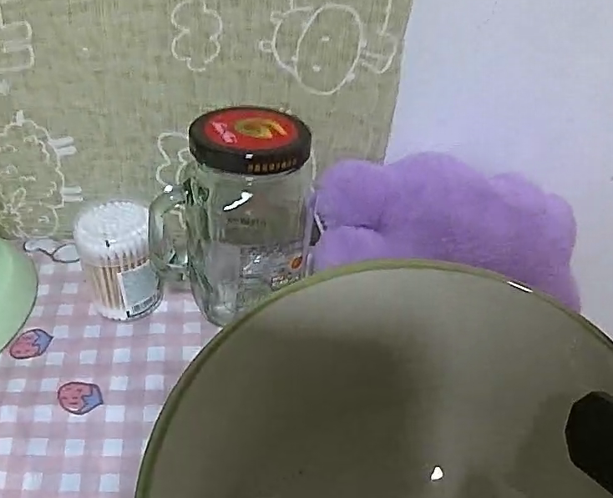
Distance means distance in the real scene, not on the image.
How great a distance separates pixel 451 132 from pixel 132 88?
0.247m

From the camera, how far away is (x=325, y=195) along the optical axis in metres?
0.388

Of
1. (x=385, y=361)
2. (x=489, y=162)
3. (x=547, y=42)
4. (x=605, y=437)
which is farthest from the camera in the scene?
(x=489, y=162)

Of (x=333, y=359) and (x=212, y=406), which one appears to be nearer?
(x=212, y=406)

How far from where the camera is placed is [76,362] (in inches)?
12.65

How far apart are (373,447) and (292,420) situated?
0.104 ft

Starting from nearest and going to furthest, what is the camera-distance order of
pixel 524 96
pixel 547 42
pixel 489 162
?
pixel 547 42 → pixel 524 96 → pixel 489 162

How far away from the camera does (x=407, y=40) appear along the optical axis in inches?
13.95

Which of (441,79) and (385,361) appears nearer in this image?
(385,361)

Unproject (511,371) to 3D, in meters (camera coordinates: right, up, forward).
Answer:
(0.057, -0.030, 0.130)

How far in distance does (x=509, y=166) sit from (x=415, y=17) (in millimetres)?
154

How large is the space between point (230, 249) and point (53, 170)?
18.6cm

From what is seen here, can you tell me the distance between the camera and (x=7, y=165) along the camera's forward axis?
377 millimetres

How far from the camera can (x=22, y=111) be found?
351mm

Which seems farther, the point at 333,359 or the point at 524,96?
the point at 524,96

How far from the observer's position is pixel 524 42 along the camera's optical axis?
1.160 ft

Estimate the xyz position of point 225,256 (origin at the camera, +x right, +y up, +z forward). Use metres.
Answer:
(-0.051, -0.005, 0.326)

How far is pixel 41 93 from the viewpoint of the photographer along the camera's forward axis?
0.346 metres

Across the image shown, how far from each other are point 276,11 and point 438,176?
162 millimetres

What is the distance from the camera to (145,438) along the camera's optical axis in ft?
0.933

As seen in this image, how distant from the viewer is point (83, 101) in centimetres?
35.7

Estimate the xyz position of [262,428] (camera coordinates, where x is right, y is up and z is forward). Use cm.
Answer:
(-1.0, -4.2, 11.5)

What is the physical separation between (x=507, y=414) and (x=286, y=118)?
23.8 cm
